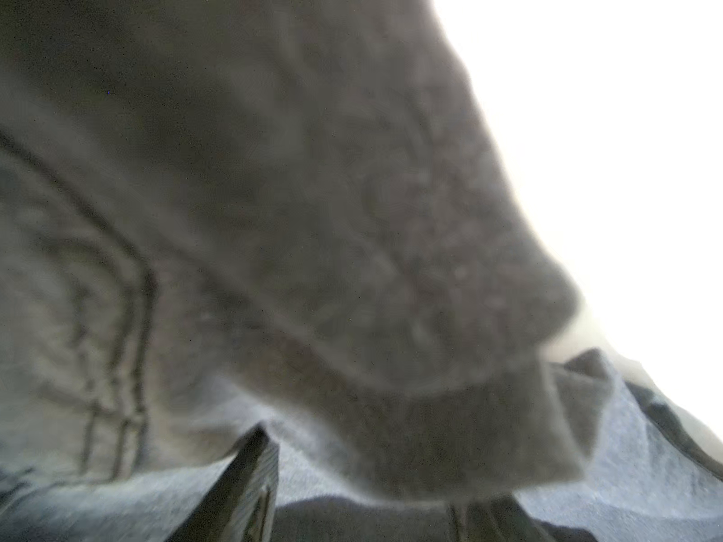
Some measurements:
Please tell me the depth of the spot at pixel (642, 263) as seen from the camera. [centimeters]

The depth is 10.1cm.

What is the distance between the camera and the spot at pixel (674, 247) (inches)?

Roughly 3.9in from the viewpoint.

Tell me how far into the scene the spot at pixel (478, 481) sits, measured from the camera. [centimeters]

Approximately 7.2cm.

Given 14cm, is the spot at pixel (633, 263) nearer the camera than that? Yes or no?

yes

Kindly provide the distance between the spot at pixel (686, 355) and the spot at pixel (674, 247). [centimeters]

About 8.2cm, straight-line.

